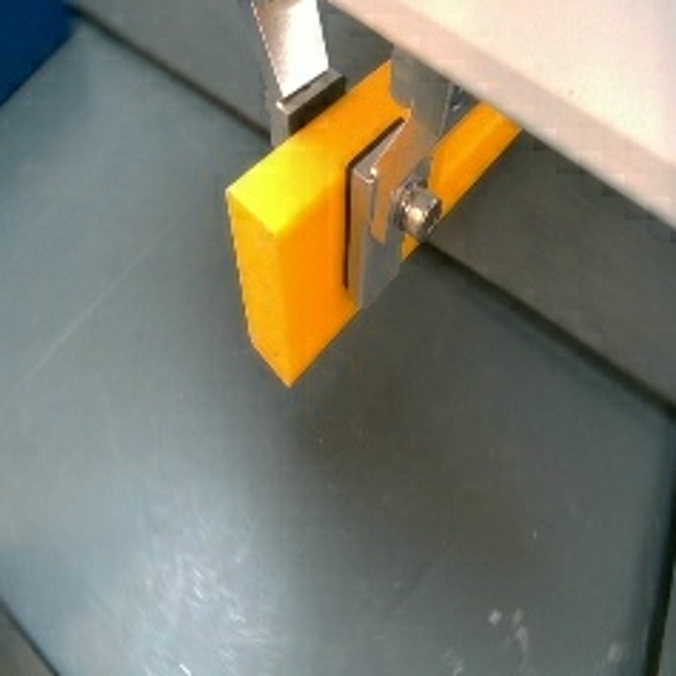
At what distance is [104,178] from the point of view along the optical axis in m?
0.245

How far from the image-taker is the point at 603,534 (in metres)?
0.183

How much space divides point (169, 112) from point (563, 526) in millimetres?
273

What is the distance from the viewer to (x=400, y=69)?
108 millimetres

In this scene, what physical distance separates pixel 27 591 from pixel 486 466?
18.0 centimetres

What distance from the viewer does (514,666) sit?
159mm

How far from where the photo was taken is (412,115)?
0.111 metres

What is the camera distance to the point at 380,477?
0.185 m

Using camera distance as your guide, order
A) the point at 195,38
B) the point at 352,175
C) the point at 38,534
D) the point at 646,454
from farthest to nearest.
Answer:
the point at 195,38 > the point at 646,454 > the point at 38,534 > the point at 352,175

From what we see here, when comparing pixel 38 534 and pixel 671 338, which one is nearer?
pixel 38 534

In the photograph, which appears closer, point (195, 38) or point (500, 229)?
point (500, 229)

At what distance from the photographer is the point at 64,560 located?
0.158 m

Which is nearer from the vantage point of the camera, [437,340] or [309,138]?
[309,138]

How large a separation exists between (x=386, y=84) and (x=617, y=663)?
0.562 ft

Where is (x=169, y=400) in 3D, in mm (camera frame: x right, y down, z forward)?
(-73, 20, 190)

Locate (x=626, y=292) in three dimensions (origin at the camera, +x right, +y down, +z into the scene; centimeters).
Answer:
(13.1, -1.6, 20.5)

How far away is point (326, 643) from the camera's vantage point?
0.156m

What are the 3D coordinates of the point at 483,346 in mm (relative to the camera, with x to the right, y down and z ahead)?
(70, 3, 219)

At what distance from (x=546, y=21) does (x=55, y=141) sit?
0.281 m

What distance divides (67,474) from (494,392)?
0.185 metres

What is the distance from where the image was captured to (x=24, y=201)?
232 mm

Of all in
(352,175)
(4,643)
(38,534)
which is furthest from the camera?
(38,534)

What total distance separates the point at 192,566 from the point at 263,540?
27mm
